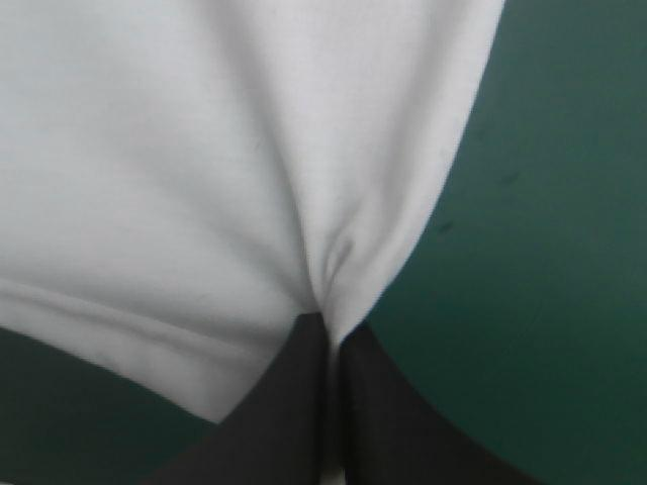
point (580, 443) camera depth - 23.6 cm
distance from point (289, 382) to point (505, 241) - 15.1 cm
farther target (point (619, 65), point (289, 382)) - point (619, 65)
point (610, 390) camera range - 22.8 cm
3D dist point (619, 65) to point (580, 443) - 16.9 cm
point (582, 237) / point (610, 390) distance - 7.5 cm
